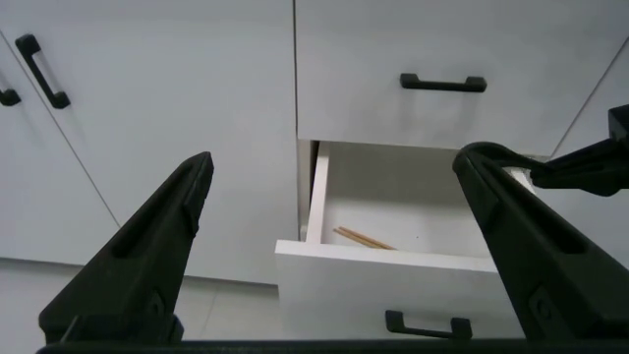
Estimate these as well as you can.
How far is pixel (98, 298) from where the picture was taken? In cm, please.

6.8 cm.

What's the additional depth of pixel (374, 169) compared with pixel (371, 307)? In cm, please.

29.2 cm.

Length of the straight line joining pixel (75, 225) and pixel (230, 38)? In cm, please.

55.7 cm.

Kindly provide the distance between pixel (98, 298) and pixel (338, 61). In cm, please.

37.9 cm.

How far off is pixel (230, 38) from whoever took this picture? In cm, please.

38.9 cm.

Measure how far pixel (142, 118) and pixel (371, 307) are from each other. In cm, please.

41.8 cm.

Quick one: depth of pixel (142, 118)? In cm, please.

47.9 cm.

